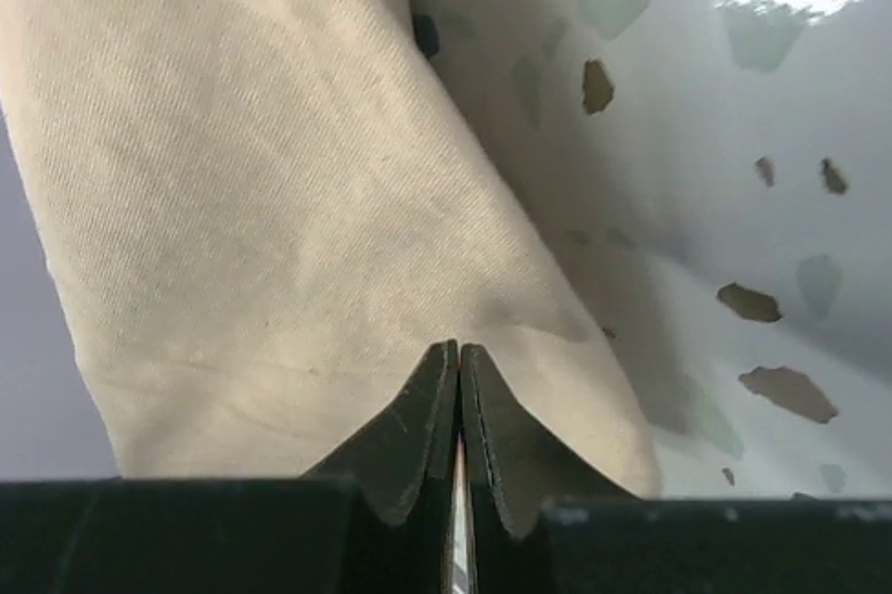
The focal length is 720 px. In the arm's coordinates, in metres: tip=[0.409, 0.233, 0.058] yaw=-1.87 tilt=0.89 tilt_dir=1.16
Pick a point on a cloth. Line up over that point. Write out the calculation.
Cloth: at (271, 205)
Going straight down, the gripper lands at: (533, 309)
Gap right in the picture ≈ -0.048 m
Gap up in the picture ≈ 0.018 m
Picture right, in the arm's axes = (cos(yaw), sin(yaw)) = (cos(-1.87), sin(-1.87)) = (-0.295, -0.956)
Picture up, in the arm's axes = (-sin(yaw), cos(yaw)) = (0.956, -0.295)
Move = gap right × picture right + gap up × picture up = -0.048 × (-0.295, -0.956) + 0.018 × (0.956, -0.295) = (0.031, 0.041) m
Target = tip + move = (0.409, 0.233) + (0.031, 0.041) = (0.440, 0.274) m
Distance to move = √(0.031² + 0.041²) = 0.051 m
Lined up to begin with (within 0.02 m)? 0.051 ≥ 0.02, so no
